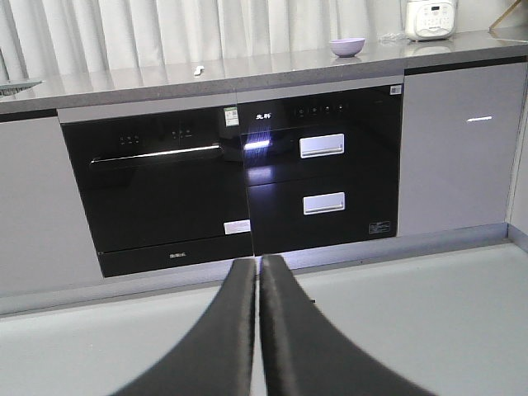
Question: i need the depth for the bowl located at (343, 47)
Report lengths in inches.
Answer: 58.9 in

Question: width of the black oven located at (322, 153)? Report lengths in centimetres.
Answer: 57.6 cm

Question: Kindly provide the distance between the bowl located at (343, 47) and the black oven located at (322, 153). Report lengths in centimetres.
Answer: 39.1 cm

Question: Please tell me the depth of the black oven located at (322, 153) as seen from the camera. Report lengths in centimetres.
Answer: 149.7 cm

